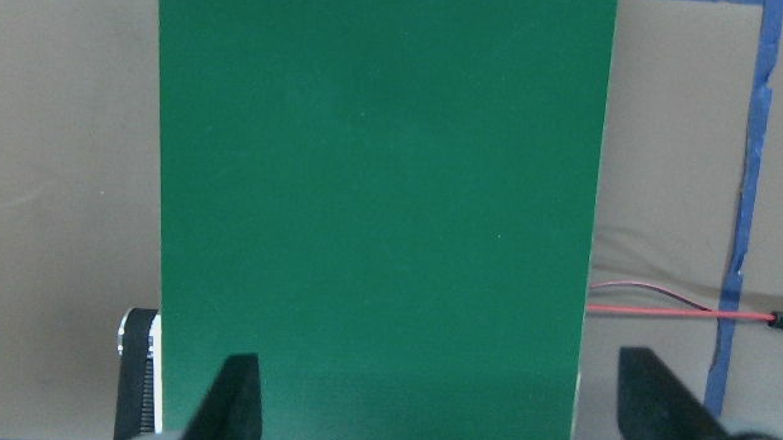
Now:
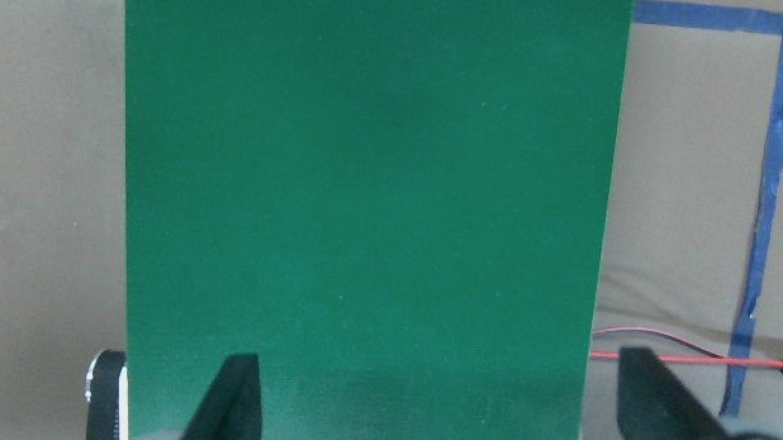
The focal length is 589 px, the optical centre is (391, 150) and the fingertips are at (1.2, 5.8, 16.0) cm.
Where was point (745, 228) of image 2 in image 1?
[732, 189]
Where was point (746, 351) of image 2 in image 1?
[735, 306]
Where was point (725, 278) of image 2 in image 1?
[713, 237]
